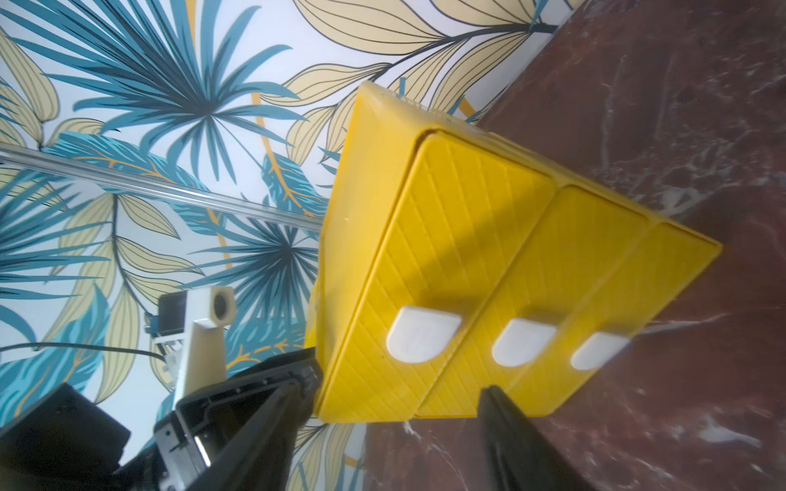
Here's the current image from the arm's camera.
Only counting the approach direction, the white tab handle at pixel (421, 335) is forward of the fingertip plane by 4.9 cm.
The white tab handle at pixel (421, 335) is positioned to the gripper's right.
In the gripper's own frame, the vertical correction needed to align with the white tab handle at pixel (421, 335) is 2.1 cm down.
